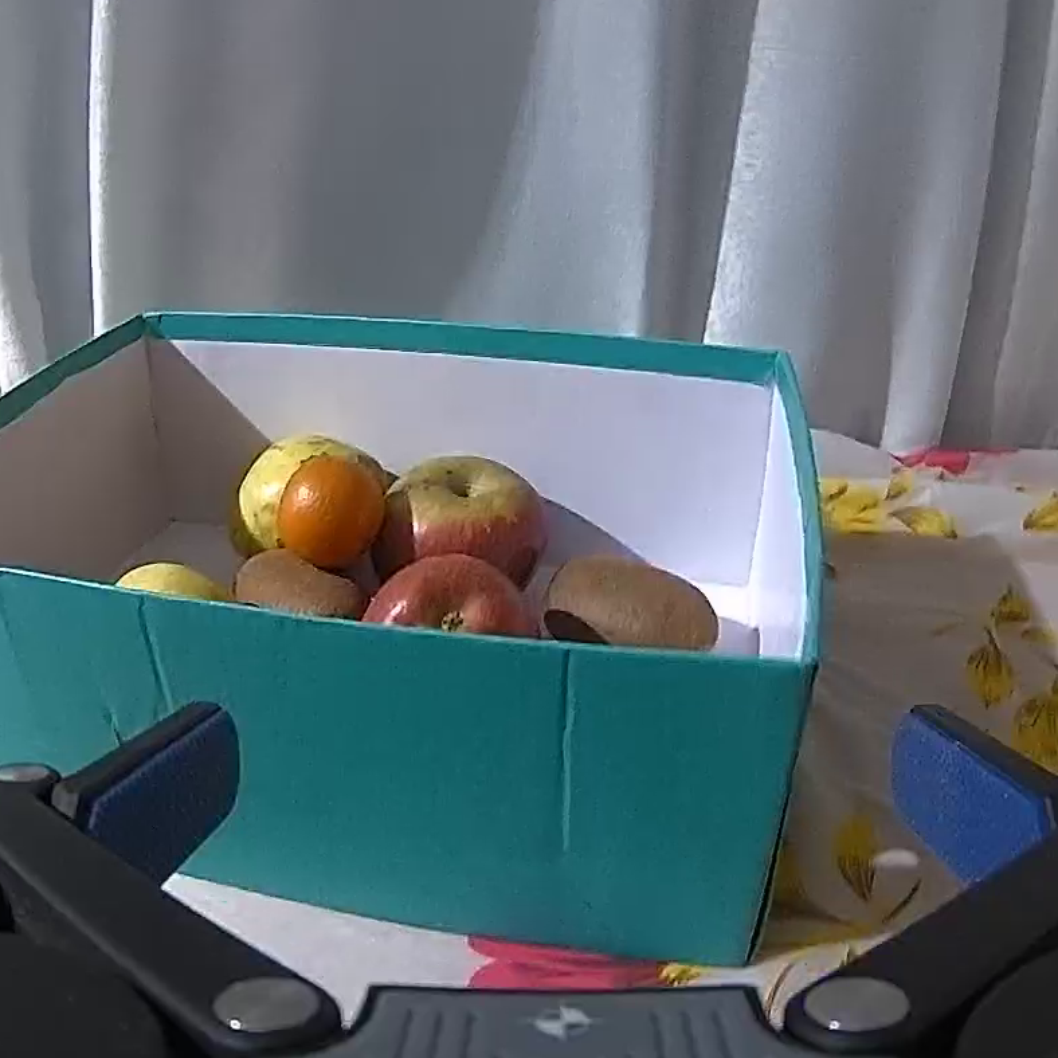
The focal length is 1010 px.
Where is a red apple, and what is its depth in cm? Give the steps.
Pixel: (463, 505)
Edges: (386, 514), (546, 523)
Span in pixels = sqrt((546 - 386)^2 + (523 - 514)^2) = 160 px
Physical span: about 6.1 cm
Depth = focal length * physical span / span in pixels = 1010 * 6.1 / 160 = 38.5 cm
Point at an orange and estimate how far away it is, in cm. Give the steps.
Pixel: (329, 517)
Edges: (305, 560), (355, 460)
Span in pixels = sqrt((355 - 305)^2 + (560 - 460)^2) = 112 px
Physical span: about 4.1 cm
Depth = focal length * physical span / span in pixels = 1010 * 4.1 / 112 = 37.0 cm
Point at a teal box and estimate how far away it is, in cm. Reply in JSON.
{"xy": [545, 790], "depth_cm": 22.9}
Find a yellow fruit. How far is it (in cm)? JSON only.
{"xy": [269, 474], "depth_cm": 39.5}
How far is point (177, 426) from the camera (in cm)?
44.1
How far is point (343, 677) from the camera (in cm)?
22.2
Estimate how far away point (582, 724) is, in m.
0.218
